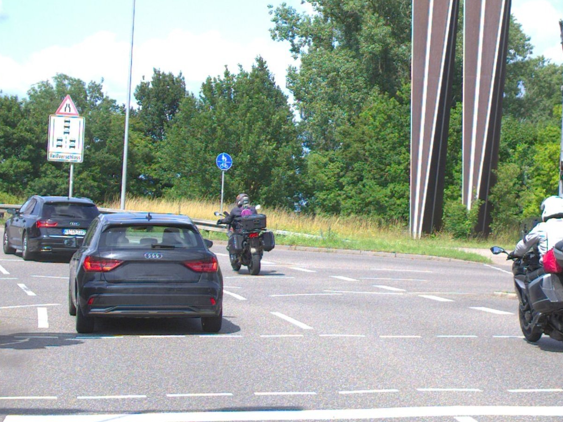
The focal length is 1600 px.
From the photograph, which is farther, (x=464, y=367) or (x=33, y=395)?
(x=464, y=367)

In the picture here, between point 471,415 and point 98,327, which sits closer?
point 471,415

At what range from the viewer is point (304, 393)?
1323 centimetres

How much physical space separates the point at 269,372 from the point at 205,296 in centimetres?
340

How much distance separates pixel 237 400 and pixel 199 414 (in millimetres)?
914

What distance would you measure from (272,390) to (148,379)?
129cm

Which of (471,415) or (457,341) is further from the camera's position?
(457,341)

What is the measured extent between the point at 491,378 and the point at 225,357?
3.02 meters

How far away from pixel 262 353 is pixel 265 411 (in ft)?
14.2

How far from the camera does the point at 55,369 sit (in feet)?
49.6

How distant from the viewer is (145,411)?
39.7ft

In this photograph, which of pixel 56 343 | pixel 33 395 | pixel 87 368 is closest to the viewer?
pixel 33 395

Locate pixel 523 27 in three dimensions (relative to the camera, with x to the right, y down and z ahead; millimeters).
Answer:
(8656, -6541, 57099)

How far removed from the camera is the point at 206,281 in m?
18.1

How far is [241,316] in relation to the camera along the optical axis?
21.8m

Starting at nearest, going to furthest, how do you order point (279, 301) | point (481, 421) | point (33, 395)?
point (481, 421) → point (33, 395) → point (279, 301)

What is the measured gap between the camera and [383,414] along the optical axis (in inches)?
467

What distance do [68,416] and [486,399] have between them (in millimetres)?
3372

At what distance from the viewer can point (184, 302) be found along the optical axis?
18.0 metres

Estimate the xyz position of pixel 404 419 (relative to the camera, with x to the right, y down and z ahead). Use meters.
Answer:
(0.90, 1.51, 11.62)

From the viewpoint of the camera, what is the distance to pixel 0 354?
16.2 meters

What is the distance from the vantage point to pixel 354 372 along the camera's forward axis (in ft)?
48.6

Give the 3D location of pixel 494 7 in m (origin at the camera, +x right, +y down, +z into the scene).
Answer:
(7.60, -7.23, 57.07)
